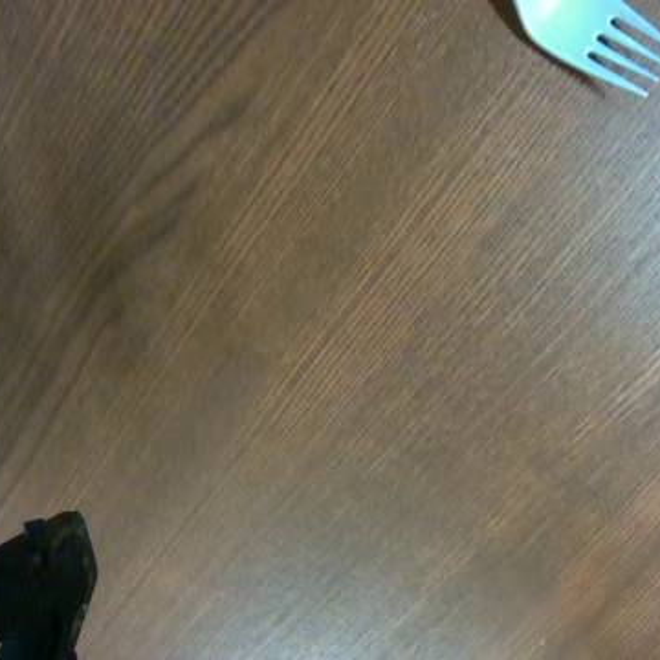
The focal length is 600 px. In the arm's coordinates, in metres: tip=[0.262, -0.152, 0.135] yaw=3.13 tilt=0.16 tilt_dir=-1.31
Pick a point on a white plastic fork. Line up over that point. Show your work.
White plastic fork: at (571, 46)
Where the gripper would land: (397, 316)
Error right in the image ≈ 0.058 m
Error up in the image ≈ 0.097 m
Image right, in the arm's axes = (cos(yaw), sin(yaw)) = (cos(3.13), sin(3.13)) = (-1.000, 0.012)
Image up, in the arm's axes = (-sin(yaw), cos(yaw)) = (-0.012, -1.000)
Move = error right × image right + error up × image up = 0.058 × (-1.000, 0.012) + 0.097 × (-0.012, -1.000) = (-0.059, -0.096) m
New position = tip + move = (0.262, -0.152) + (-0.059, -0.096) = (0.203, -0.248) m
Length of the move = √((-0.059)² + (-0.096)²) = 0.113 m
Lined up to begin with (within 0.02 m)? 0.113 ≥ 0.02, so no
